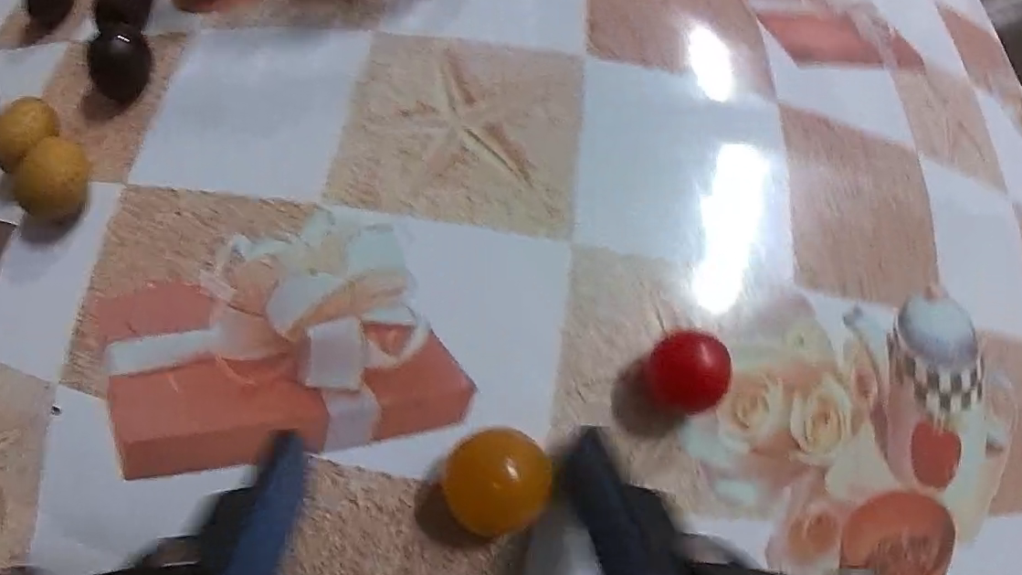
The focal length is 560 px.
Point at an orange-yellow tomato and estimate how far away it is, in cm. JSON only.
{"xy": [497, 474], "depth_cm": 10.8}
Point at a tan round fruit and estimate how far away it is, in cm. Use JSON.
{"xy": [30, 120], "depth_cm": 14.0}
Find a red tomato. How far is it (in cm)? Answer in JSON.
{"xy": [690, 367], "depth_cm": 11.3}
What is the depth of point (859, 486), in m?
0.116
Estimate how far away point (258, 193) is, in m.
0.149
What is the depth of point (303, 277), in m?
0.141
